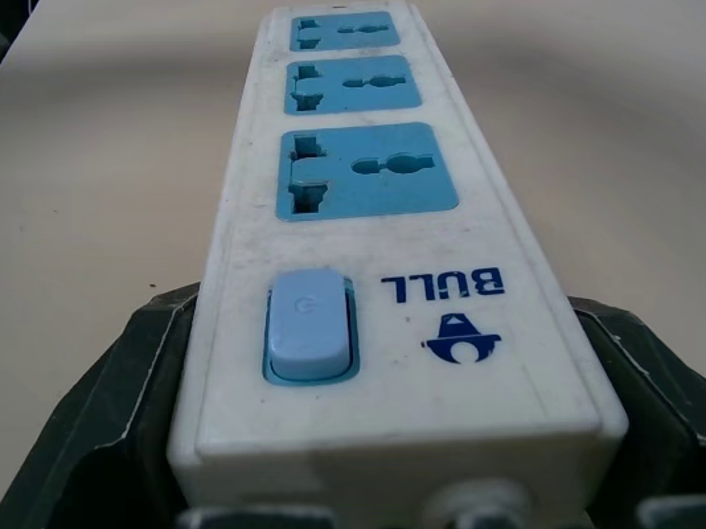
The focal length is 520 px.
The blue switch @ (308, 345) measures 1 cm across.
